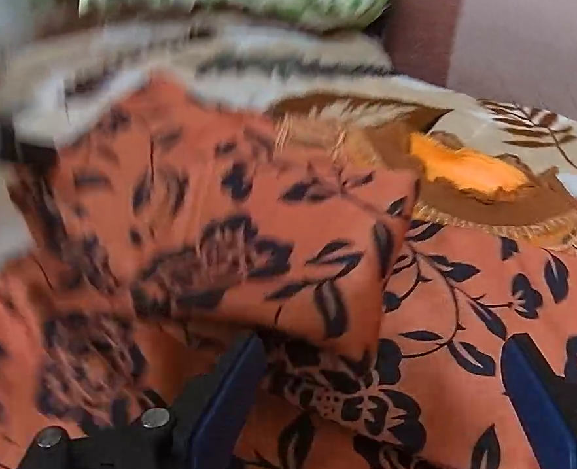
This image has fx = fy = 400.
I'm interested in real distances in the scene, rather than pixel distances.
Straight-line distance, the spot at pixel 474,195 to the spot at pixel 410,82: 8 inches.
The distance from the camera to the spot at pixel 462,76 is 16 inches.
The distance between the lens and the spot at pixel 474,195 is 9 inches.
